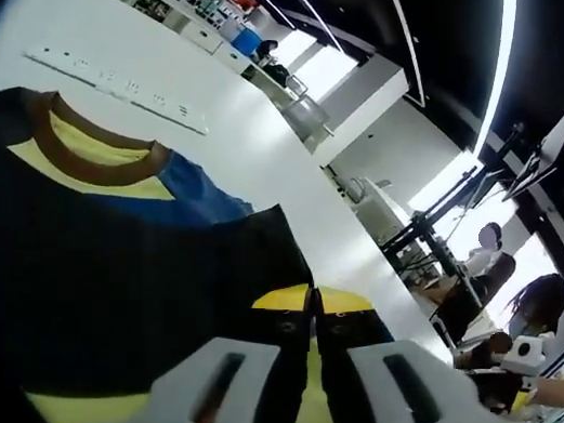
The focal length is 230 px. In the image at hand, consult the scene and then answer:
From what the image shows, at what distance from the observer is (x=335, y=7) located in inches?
117.73

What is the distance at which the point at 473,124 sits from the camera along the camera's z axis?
8.916 ft

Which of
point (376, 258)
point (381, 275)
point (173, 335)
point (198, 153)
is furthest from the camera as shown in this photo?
point (376, 258)

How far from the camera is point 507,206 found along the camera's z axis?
2725 millimetres

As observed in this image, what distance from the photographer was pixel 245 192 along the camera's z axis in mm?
265

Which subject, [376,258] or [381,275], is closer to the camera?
[381,275]

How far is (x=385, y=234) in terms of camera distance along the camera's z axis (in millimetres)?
2121

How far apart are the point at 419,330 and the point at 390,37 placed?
4240mm

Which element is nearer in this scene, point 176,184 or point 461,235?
point 176,184

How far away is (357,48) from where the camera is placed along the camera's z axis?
157.21 inches

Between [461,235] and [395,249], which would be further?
[461,235]

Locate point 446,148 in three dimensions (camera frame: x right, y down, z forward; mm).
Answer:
(3317, -1224, 3624)

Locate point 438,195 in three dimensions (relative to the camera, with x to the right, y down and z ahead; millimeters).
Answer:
(3043, -259, 3690)

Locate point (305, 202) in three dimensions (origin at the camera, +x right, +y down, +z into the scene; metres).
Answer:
(0.040, -0.015, 0.384)

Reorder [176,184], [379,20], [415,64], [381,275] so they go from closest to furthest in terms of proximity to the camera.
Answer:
[176,184], [381,275], [379,20], [415,64]

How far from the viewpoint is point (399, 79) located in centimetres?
334.1

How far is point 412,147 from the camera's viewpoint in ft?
13.15

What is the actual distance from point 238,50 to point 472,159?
14.906 feet

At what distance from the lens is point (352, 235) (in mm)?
452

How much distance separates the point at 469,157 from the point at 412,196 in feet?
4.96

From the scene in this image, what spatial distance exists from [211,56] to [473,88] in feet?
11.49

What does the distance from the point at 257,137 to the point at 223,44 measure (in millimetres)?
1876

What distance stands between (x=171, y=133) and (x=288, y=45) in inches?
275.13
